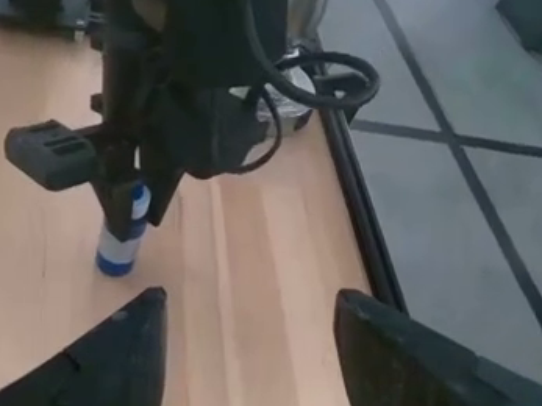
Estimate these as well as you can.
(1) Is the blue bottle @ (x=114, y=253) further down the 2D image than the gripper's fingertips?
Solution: No.
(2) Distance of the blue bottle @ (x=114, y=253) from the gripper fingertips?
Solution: The gap is 12.4 in.
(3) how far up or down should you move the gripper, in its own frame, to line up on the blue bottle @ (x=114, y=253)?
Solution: Go 4.0 in down.
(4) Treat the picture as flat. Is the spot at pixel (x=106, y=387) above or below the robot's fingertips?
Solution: In the picture, the spot at pixel (x=106, y=387) is below the robot's fingertips.
